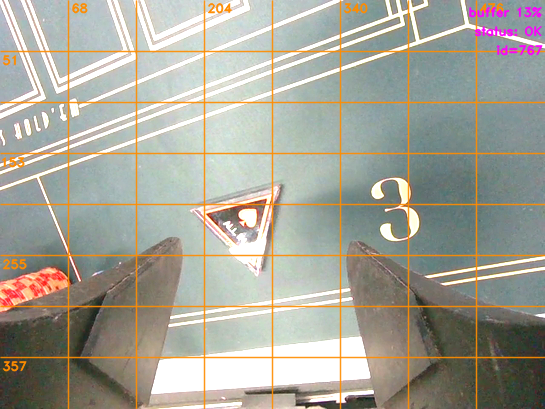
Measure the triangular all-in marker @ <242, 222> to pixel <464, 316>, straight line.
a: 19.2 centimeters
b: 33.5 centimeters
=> a
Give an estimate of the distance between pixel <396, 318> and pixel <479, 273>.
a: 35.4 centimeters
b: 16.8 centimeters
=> b
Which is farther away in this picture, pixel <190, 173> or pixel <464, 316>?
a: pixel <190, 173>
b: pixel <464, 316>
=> a
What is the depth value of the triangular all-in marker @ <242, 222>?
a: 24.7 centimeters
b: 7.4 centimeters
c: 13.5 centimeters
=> a
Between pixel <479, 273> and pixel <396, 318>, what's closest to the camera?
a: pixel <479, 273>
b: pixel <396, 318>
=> b
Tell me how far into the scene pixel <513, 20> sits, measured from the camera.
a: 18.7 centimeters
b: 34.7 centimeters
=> a
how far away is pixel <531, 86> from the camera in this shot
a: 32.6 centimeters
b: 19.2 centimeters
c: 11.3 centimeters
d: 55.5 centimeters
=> b
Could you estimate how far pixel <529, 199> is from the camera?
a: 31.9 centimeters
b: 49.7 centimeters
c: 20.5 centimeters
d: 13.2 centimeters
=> c
